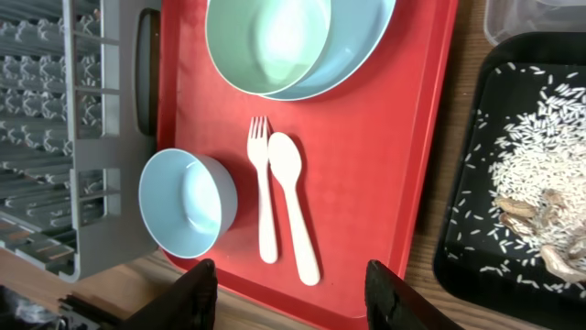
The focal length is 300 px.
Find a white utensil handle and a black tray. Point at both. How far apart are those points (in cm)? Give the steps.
White utensil handle: at (308, 269), depth ~ 30.2 cm
Black tray: at (552, 50), depth ~ 19.6 cm
Gap across the image ~ 24.0 cm
Depth gap = 30.2 - 19.6 = 10.6 cm
Total distance = sqrt(gap across the image**2 + depth gap**2) = sqrt(24.0**2 + 10.6**2) = 26.2 cm
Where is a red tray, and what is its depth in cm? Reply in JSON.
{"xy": [359, 128], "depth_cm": 27.1}
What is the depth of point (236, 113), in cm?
32.6
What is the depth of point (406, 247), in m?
0.253
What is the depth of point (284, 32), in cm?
28.7
